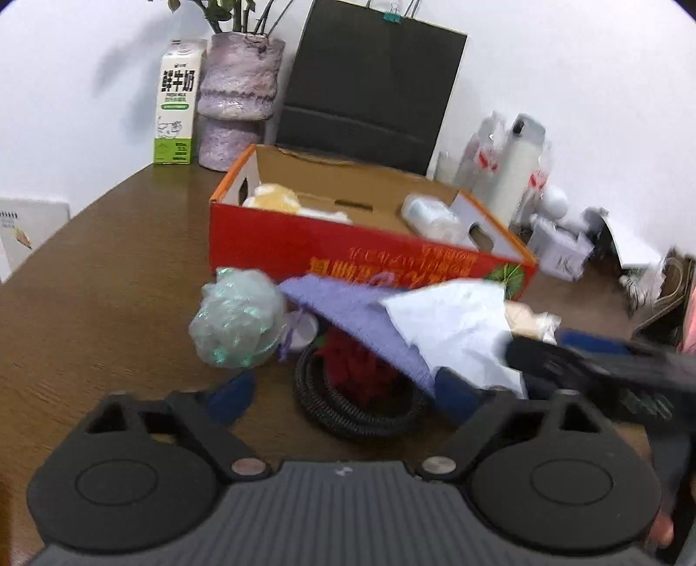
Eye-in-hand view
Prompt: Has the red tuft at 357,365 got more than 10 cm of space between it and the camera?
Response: yes

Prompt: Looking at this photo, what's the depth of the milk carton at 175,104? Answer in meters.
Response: 0.425 m

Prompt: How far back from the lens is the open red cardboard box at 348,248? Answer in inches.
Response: 10.6 in

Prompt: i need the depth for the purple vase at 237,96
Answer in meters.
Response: 0.412 m

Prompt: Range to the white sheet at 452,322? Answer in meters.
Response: 0.217 m

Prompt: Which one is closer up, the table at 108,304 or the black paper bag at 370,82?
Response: the table

